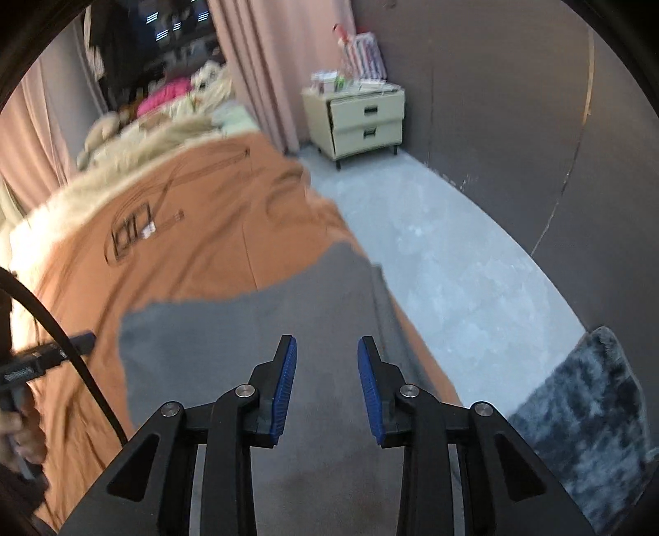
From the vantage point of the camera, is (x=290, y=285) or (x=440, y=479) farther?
(x=290, y=285)

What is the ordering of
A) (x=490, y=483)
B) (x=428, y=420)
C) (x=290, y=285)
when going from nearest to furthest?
1. (x=490, y=483)
2. (x=428, y=420)
3. (x=290, y=285)

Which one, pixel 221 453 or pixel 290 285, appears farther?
pixel 290 285

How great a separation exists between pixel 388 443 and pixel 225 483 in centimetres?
4.8

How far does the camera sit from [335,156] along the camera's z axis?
4.049 ft

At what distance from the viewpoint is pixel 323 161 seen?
4.637 ft

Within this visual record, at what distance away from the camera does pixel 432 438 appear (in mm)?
58

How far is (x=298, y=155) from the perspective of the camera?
4.716 ft

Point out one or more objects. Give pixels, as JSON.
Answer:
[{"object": "grey floor", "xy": [433, 247]}, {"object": "cream nightstand", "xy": [362, 120]}, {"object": "dark fluffy rug", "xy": [588, 421]}]

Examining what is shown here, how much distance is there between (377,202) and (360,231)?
0.20 metres

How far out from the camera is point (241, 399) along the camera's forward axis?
0.07 meters

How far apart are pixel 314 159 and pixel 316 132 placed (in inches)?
7.27

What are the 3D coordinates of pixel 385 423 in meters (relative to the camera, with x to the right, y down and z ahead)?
(0.017, 0.041, 0.069)

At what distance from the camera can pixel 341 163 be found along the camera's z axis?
1366mm

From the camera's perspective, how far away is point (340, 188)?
1.24m

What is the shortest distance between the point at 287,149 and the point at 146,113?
942 mm

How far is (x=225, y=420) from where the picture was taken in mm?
63

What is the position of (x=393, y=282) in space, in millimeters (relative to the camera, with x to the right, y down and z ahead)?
(223, -3, 890)
